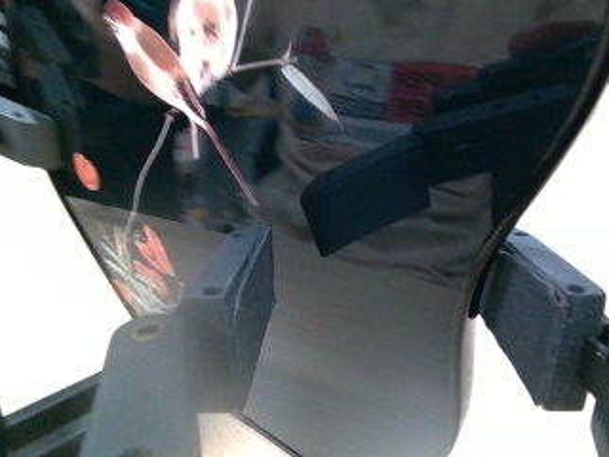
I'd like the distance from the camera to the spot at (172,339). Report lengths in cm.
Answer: about 6.3 cm
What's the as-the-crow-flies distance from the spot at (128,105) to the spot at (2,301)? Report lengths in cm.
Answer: about 21.8 cm
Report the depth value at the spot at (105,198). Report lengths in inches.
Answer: about 7.1 in
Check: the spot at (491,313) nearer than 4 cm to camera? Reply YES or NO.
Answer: NO
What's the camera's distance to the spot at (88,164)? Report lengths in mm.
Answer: about 174 mm
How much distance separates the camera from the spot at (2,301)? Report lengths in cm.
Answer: about 29.0 cm
